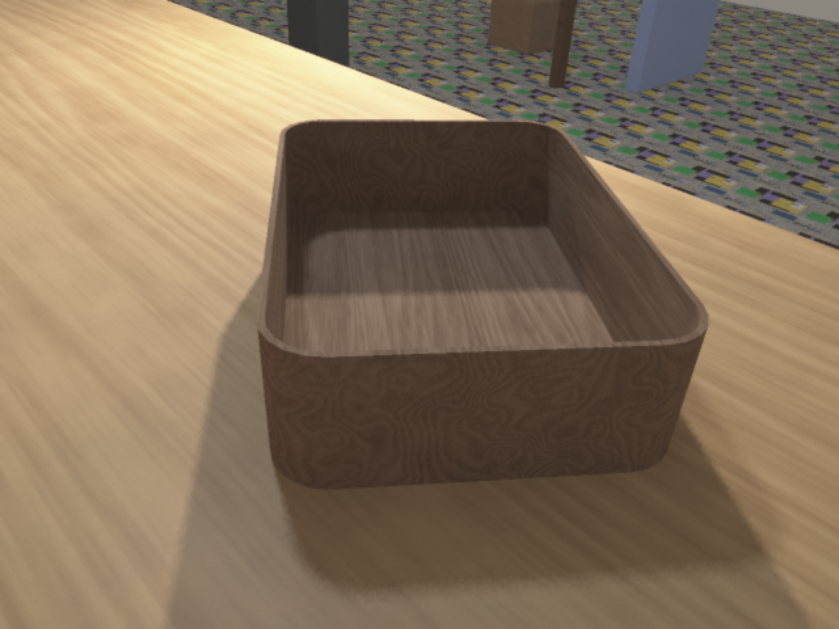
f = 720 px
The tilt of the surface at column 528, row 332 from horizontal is 0°.
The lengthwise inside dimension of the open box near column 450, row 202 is 0.217 metres.
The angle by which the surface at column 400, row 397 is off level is 90°.
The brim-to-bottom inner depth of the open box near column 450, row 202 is 0.058 metres.
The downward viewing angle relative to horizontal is 34°.
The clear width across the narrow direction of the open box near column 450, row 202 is 0.155 metres.
